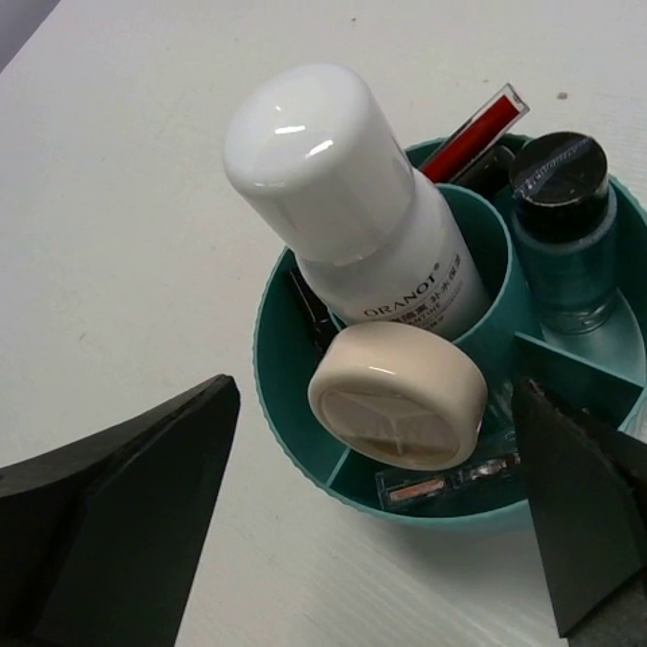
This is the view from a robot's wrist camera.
What's the actual width across the black cap seen at (560, 174)? I need it in millimeters. Digits only. 28
closest to cam between the black cap seen at (560, 174) and the white bottle seen at (313, 155)? white bottle
How far does the teal round divided container seen at (604, 370) lie from the point of view of this shot? I need it in millimeters. Digits only. 152
